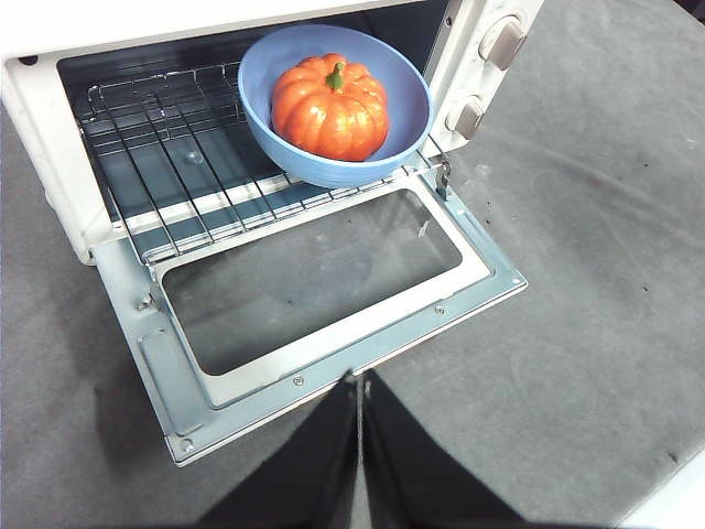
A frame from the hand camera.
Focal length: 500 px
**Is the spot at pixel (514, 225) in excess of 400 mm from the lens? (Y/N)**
Y

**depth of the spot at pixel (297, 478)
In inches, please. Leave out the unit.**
3.2

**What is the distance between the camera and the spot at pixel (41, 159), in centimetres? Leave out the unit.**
26.4

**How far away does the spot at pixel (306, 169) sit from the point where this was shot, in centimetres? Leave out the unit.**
33.0

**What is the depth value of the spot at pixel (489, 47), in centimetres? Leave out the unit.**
38.8

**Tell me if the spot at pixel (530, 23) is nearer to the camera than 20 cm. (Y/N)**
N

